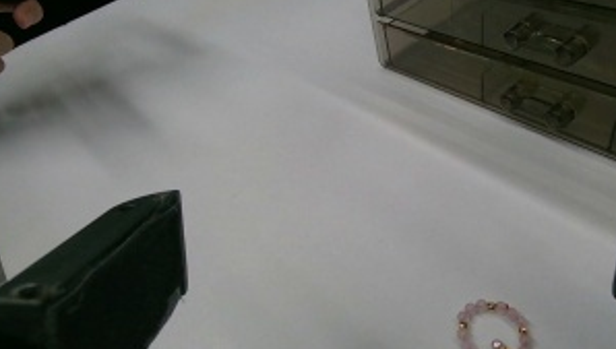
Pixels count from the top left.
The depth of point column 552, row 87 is 20.0 centimetres.
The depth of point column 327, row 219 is 22.5 centimetres.
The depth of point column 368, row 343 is 17.5 centimetres.
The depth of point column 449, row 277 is 18.3 centimetres.
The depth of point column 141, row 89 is 37.7 centimetres.
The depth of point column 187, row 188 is 27.3 centimetres.
